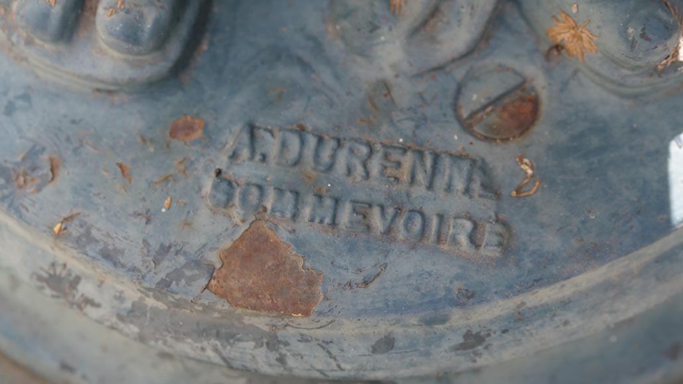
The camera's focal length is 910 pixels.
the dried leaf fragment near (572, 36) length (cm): 2
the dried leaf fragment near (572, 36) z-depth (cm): 31
